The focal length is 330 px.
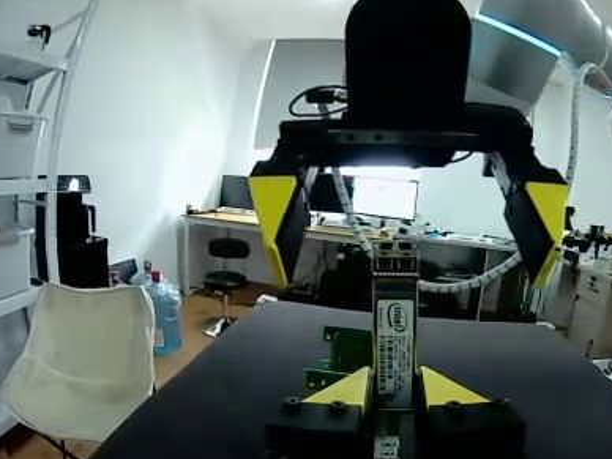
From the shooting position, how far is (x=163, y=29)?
2.06 metres

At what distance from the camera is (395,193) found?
283.1 centimetres

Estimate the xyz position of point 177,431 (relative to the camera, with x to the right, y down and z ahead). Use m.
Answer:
(-0.157, 0.212, 0.299)

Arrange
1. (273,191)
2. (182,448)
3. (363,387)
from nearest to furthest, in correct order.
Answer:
(363,387)
(273,191)
(182,448)

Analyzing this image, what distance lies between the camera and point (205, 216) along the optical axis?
2805mm

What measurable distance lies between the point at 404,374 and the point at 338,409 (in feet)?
0.11

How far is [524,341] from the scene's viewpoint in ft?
1.75

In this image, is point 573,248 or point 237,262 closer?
point 573,248

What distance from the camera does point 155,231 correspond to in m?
2.50

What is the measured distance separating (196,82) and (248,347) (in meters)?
2.75

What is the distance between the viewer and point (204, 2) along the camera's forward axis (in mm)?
2327

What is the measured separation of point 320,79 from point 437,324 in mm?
2928

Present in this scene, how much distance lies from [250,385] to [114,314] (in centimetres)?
83.0

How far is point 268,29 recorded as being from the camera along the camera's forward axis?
2887mm

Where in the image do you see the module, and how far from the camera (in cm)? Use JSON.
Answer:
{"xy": [393, 317], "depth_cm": 10.2}

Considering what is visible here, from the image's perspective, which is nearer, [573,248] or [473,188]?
[573,248]

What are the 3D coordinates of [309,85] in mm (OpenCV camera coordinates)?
(-23, -1409, 3082)

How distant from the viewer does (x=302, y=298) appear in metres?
2.96
